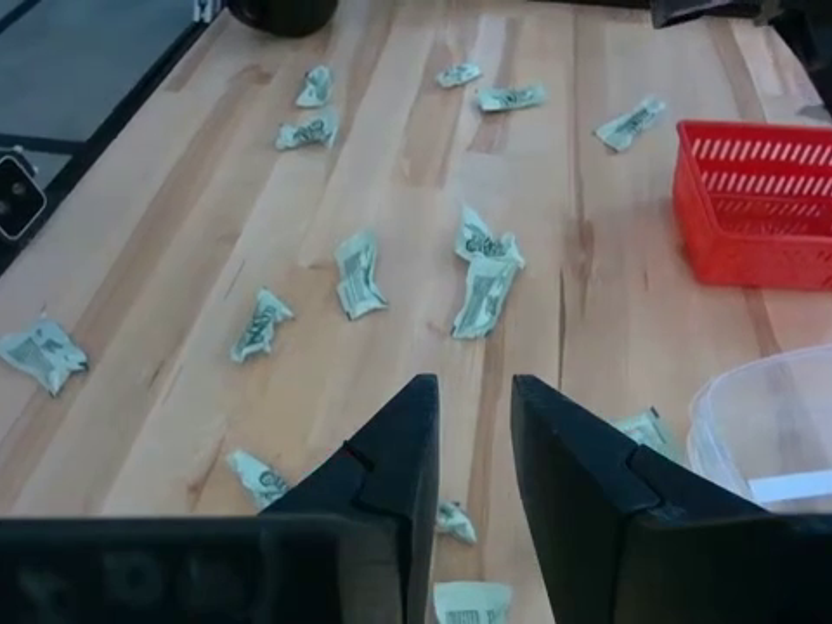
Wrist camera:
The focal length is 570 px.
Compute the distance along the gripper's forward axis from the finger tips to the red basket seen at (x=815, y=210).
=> 31.6 centimetres.
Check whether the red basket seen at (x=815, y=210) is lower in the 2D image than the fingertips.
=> No.
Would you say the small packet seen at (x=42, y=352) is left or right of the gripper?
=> Left.
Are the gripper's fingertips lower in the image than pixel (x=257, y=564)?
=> No.
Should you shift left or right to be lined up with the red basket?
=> Right.
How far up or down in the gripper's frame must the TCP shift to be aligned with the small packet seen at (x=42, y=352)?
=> Down by 8.2 centimetres.
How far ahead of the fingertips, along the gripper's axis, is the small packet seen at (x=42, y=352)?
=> 19.8 centimetres.
